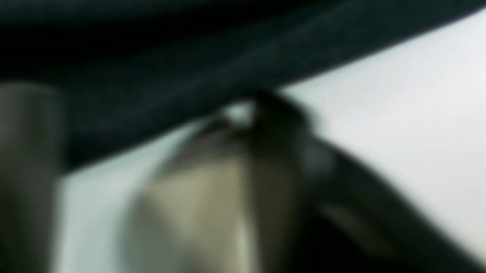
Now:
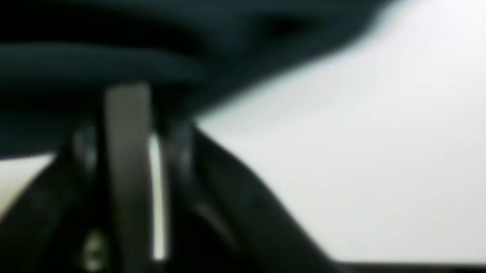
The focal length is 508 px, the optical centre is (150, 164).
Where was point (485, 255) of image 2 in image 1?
out of view
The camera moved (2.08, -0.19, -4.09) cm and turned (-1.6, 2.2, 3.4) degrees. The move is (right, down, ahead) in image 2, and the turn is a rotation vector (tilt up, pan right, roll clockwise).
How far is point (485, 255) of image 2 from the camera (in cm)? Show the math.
In image 1: out of view, so can't triangulate
Depth by eye ~ 16.6 cm
